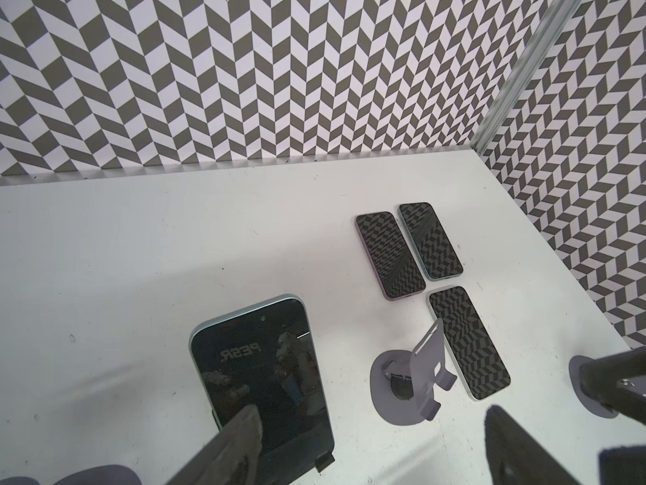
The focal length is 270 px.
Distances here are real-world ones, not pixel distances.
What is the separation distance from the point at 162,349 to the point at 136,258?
0.397 ft

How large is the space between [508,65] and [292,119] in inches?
17.85

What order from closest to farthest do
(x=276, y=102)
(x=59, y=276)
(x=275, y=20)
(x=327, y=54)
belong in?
(x=59, y=276) < (x=275, y=20) < (x=327, y=54) < (x=276, y=102)

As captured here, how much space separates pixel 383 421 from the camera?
294mm

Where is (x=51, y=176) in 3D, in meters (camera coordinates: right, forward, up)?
(-0.361, 0.439, 0.080)

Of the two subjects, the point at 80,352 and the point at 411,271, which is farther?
the point at 411,271

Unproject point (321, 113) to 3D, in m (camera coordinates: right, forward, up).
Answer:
(0.005, 0.501, 0.211)

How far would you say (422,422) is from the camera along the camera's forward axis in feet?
0.972

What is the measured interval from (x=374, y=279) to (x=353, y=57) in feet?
1.079

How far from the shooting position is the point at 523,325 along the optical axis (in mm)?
387

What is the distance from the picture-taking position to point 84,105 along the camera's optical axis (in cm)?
40.5

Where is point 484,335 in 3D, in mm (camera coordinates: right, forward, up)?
(239, 364, -128)

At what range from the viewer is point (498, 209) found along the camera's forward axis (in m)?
0.540

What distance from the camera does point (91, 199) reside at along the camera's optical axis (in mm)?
416

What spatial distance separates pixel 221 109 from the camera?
0.452 metres

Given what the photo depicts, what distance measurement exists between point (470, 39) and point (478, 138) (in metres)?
0.247

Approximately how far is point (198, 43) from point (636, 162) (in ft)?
2.281

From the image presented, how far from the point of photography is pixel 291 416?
21.6 cm

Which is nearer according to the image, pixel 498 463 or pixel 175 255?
pixel 498 463

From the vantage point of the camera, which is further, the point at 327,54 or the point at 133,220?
the point at 327,54

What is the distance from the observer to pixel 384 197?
0.504m

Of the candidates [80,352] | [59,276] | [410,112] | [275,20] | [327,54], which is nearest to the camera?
[80,352]

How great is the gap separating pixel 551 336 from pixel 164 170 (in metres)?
0.667
